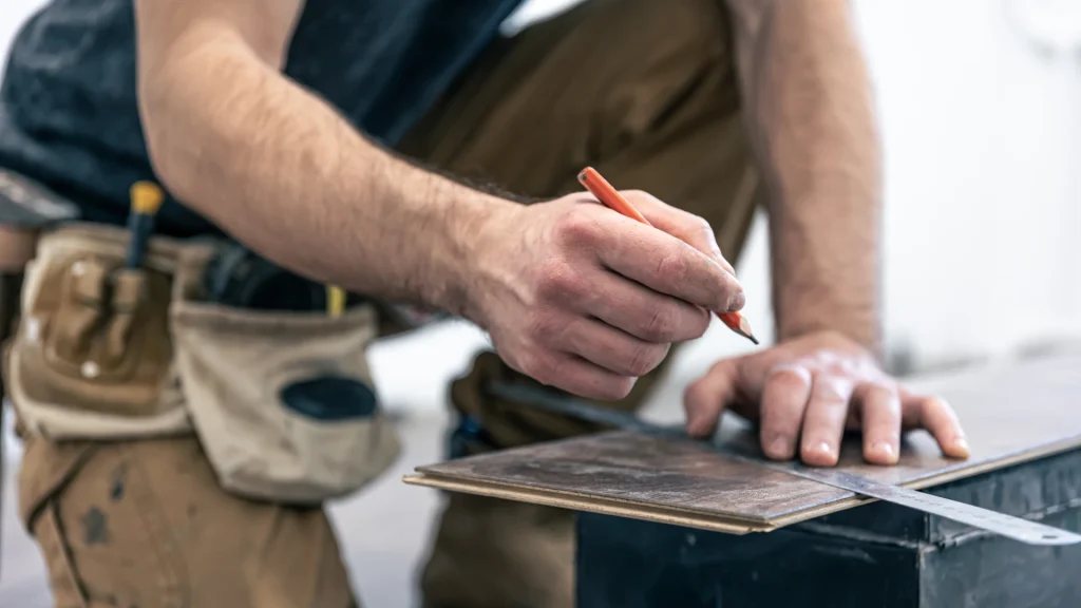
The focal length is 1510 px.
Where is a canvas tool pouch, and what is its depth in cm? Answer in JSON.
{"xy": [196, 371], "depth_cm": 82.9}
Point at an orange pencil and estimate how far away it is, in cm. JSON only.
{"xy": [632, 212], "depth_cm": 58.7}
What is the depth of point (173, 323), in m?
0.830
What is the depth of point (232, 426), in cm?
82.5
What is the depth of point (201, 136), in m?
0.680
